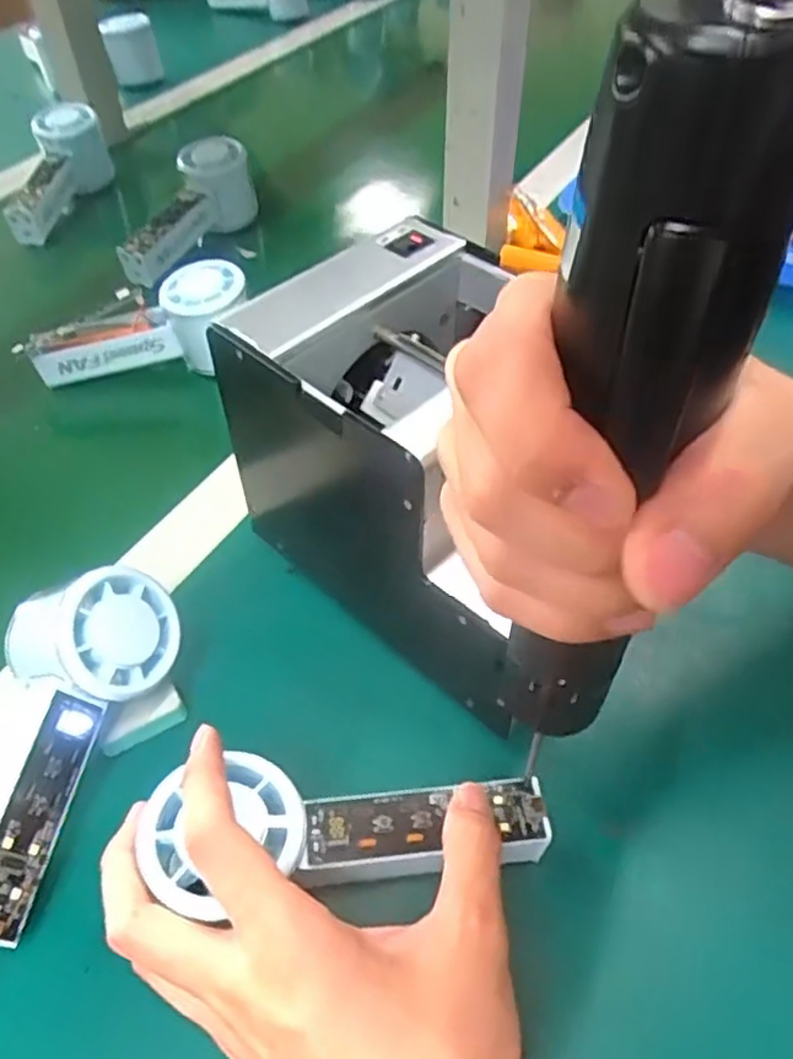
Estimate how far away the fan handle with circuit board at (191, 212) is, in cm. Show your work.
Opposite edges: (116, 251), (248, 163)
Real span: about 13.1 cm
Span in the image = sqrt((248 - 116)^2 + (251 - 163)^2) = 159 px
Focal length: about 760 px
Distance from the camera = focal length * real span / span in the image = 760 * 13.1 / 159 = 62.6 cm
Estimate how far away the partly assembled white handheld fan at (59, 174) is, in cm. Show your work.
Opposite edges: (43, 108), (42, 246)
Real span: about 12.3 cm
Span in the image = sqrt((43 - 42)^2 + (246 - 108)^2) = 138 px
Distance from the camera = focal length * real span / span in the image = 760 * 12.3 / 138 = 67.7 cm
